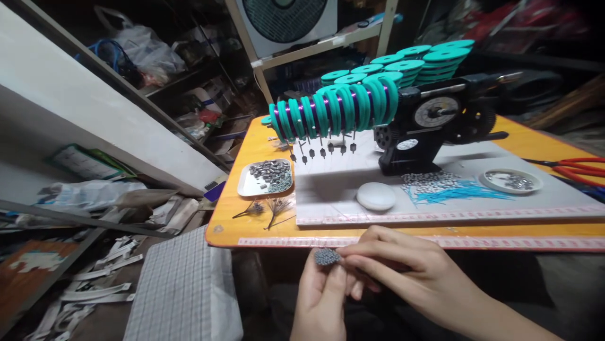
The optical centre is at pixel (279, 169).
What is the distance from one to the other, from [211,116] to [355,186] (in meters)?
1.245

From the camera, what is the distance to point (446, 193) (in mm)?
241

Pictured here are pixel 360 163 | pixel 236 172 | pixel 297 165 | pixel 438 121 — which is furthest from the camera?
pixel 236 172

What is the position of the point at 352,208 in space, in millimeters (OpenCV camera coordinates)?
(126, 90, 261)

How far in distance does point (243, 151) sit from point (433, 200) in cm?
48.3

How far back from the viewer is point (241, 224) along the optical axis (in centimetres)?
30.9

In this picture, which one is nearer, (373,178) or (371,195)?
(371,195)

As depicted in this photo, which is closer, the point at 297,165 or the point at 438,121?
the point at 438,121

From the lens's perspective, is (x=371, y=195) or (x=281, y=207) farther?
(x=281, y=207)

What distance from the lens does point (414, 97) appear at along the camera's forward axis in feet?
0.611

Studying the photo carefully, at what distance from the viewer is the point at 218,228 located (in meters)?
0.316

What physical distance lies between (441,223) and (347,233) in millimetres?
130

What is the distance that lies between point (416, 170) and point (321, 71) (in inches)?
33.24

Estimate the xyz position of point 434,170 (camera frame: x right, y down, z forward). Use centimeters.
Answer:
(27.7, 0.2, 27.1)

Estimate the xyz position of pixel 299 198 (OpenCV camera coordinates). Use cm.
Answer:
(3.9, 7.7, 30.3)

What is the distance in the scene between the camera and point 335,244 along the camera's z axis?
0.240 m

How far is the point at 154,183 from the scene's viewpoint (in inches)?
36.06

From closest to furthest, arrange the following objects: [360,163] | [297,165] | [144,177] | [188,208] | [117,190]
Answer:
[360,163] → [297,165] → [117,190] → [144,177] → [188,208]

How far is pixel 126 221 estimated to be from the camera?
761 mm

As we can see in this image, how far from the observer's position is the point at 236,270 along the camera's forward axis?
0.752 m

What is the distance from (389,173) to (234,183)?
354mm

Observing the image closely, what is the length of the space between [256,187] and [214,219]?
0.129m

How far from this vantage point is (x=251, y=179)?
1.305 feet
